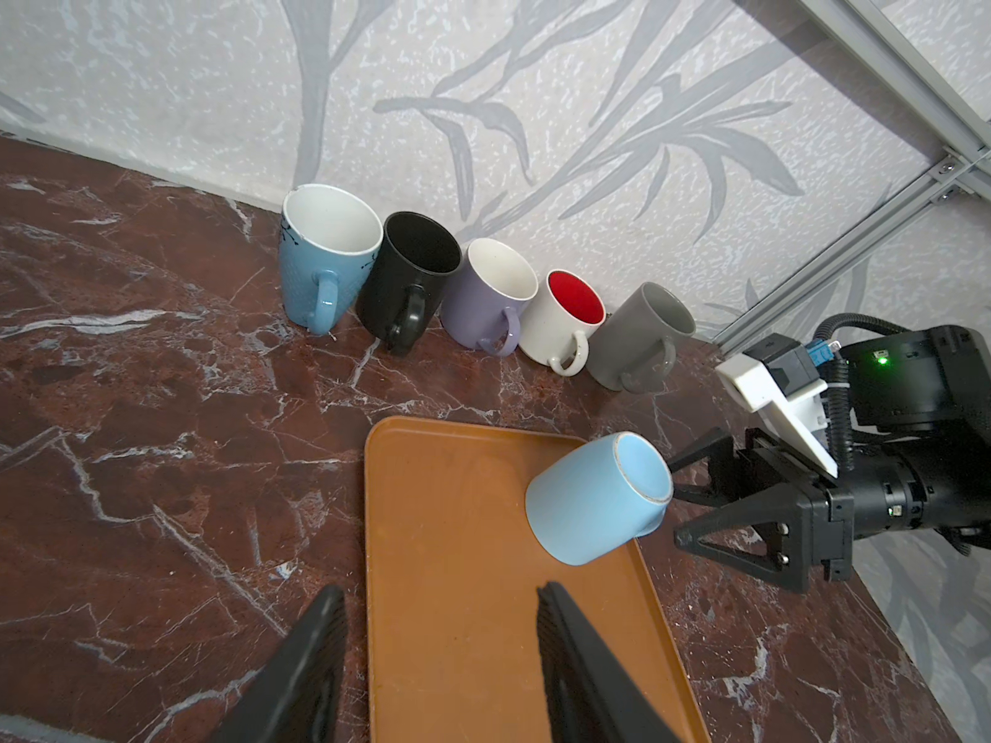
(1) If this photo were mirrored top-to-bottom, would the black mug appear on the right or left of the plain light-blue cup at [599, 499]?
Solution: left
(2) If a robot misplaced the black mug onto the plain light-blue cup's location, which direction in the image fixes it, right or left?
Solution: left
